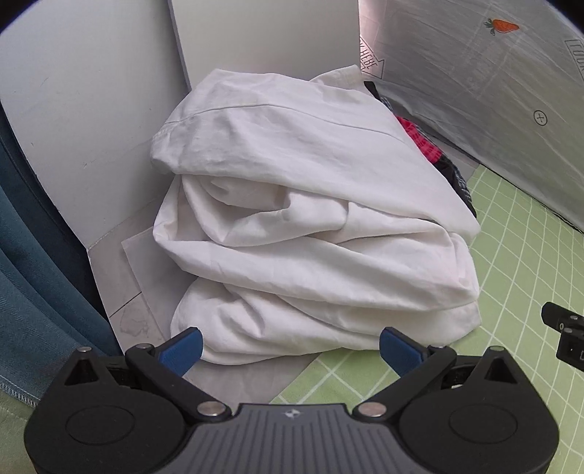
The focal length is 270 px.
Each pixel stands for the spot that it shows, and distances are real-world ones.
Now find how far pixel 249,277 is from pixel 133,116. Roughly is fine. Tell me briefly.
The distance from pixel 133,116 to pixel 249,277 is 291mm.

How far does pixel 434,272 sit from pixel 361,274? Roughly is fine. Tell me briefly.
Straight-line distance, pixel 361,274 to pixel 434,272: 55mm.

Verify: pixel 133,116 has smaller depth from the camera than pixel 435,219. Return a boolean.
false

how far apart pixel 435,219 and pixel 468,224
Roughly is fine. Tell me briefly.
Taking depth into account, pixel 435,219 and pixel 468,224 are 67mm apart.

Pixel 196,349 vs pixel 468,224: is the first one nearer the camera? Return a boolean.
true

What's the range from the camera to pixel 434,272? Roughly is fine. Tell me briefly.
From the lens, pixel 434,272 is about 181mm away.

